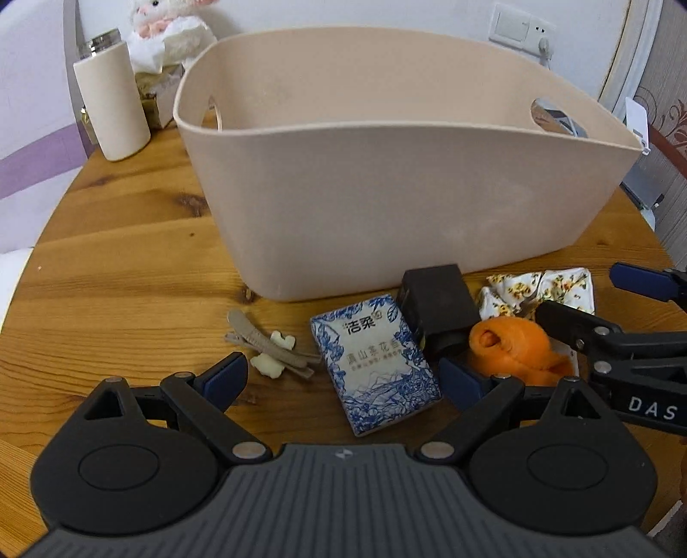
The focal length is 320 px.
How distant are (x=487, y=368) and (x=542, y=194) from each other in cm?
9.3

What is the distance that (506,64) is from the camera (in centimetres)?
24.4

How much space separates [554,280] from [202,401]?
0.610 ft

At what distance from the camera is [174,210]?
0.778 feet

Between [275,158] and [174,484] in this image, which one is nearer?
[174,484]

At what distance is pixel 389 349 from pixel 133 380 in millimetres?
150

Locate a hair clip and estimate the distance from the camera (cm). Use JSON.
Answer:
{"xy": [275, 348], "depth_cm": 16.5}

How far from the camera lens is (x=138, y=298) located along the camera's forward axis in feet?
0.612

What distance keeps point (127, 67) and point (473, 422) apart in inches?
15.84

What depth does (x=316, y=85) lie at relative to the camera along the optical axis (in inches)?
9.86

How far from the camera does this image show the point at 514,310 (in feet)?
0.536

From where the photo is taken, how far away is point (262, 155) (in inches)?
3.68

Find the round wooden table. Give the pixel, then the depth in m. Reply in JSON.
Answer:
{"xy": [129, 257], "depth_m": 0.207}

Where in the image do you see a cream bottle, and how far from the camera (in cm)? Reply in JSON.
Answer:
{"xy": [111, 102], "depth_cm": 23.2}

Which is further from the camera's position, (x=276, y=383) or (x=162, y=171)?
(x=162, y=171)

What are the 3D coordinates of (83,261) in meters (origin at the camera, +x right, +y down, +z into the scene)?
(-0.220, -0.016, 0.203)

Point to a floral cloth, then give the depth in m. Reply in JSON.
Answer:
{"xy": [541, 291], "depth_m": 0.162}

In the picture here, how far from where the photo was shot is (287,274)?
15.7 cm

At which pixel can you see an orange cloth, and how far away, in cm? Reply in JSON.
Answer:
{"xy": [510, 348], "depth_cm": 12.7}

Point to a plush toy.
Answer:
[167, 25]

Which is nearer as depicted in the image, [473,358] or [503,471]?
[503,471]

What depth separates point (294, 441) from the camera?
14.5 centimetres

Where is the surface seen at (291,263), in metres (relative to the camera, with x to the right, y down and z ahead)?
(-0.025, -0.008, 0.150)
